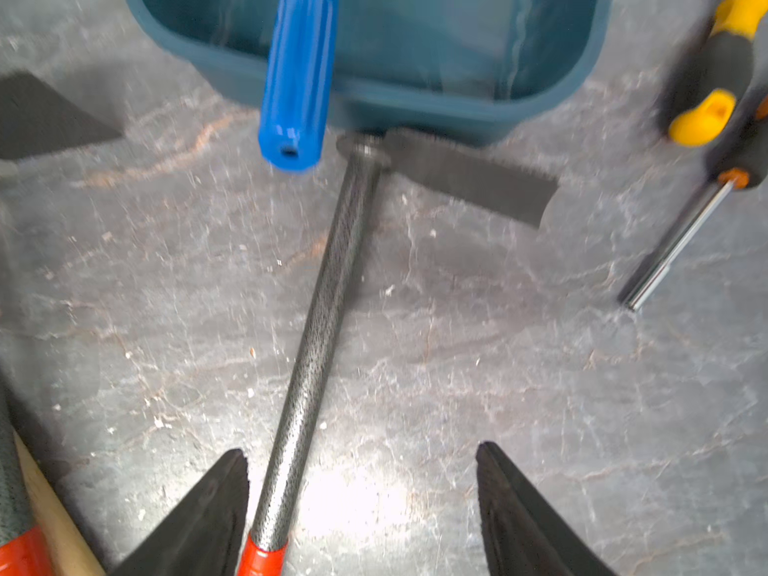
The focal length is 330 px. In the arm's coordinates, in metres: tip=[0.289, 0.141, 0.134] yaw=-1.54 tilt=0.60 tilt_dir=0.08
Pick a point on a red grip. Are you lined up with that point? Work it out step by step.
Red grip: at (260, 571)
Going straight down, the gripper lands at: (367, 398)
Gap right in the picture: about -0.061 m
Gap up in the picture: about -0.087 m
Picture right, in the arm's axes = (cos(yaw), sin(yaw)) = (cos(-1.54), sin(-1.54)) = (0.031, -1.000)
Picture up, in the arm's axes = (-sin(yaw), cos(yaw)) = (1.000, 0.031)
Move = gap right * picture right + gap up * picture up = -0.061 * (0.031, -1.000) + (-0.087) * (1.000, 0.031) = (-0.089, 0.058) m
Target = tip + move = (0.289, 0.141) + (-0.089, 0.058) = (0.200, 0.199) m
Distance to move = sqrt((-0.089)^2 + 0.058^2) = 0.106 m
Lined up (within 0.02 m)? 0.106 >= 0.02, so no
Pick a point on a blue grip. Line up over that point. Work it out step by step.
Blue grip: at (298, 76)
Going straight down, the gripper lands at: (367, 398)
Gap right in the picture: about -0.027 m
Gap up in the picture: about 0.132 m
Picture right, in the arm's axes = (cos(yaw), sin(yaw)) = (cos(-1.54), sin(-1.54)) = (0.031, -1.000)
Picture up, in the arm's axes = (-sin(yaw), cos(yaw)) = (1.000, 0.031)
Move = gap right * picture right + gap up * picture up = -0.027 * (0.031, -1.000) + 0.132 * (1.000, 0.031) = (0.131, 0.031) m
Target = tip + move = (0.289, 0.141) + (0.131, 0.031) = (0.420, 0.172) m
Distance to move = sqrt(0.131^2 + 0.031^2) = 0.135 m
Lined up already (within 0.02 m)? 0.135 >= 0.02, so no
